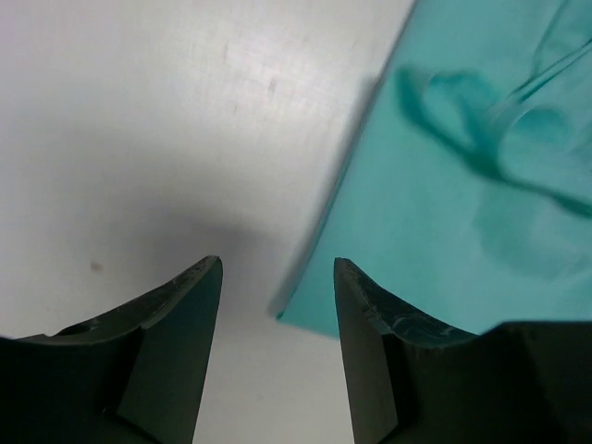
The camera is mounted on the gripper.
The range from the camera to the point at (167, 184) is 219 mm.
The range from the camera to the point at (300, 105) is 222 mm.
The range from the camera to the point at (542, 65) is 234 mm.
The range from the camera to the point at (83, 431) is 59 mm.
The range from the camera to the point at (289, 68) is 215 mm.
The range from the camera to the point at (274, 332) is 256 mm.
